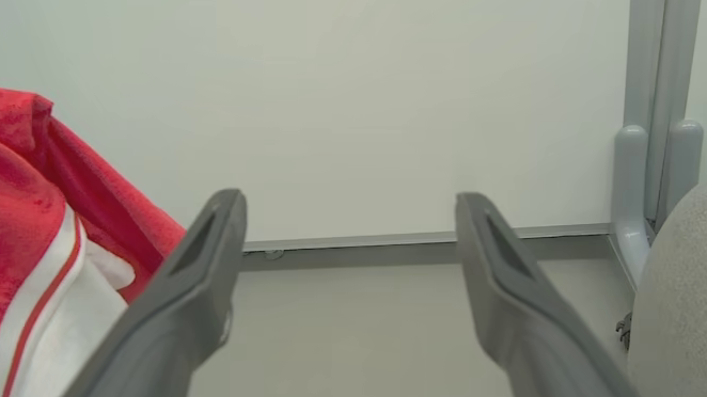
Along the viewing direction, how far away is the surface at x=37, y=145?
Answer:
22.6 cm.
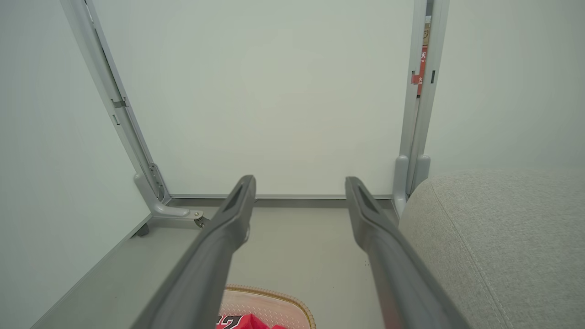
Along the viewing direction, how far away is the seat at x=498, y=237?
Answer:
27.7 cm.
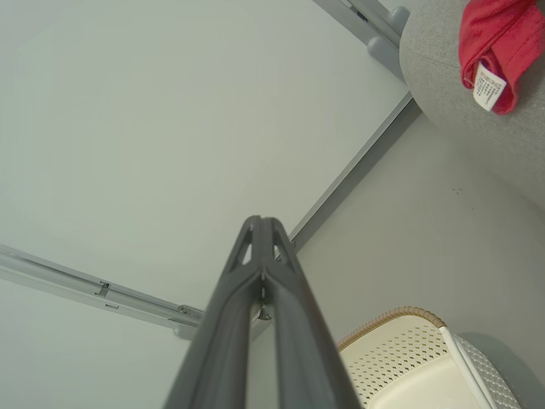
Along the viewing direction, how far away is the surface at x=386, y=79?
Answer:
71.4 cm.
